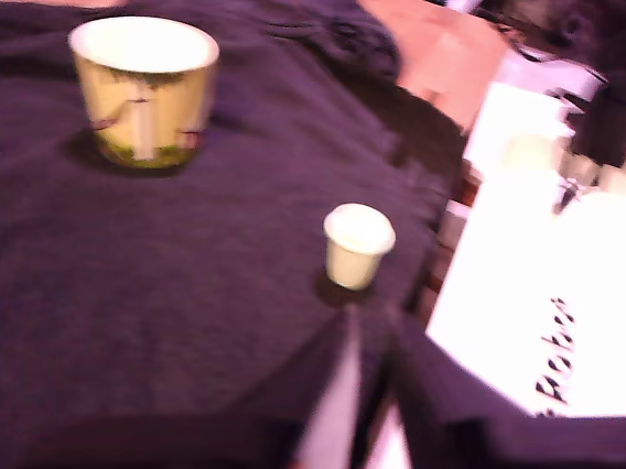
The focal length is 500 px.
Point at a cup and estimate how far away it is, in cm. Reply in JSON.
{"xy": [152, 116], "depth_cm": 32.7}
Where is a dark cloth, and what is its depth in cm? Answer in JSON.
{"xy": [157, 292], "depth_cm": 27.4}
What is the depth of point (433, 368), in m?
0.092
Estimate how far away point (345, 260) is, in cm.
28.2
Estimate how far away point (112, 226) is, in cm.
30.4
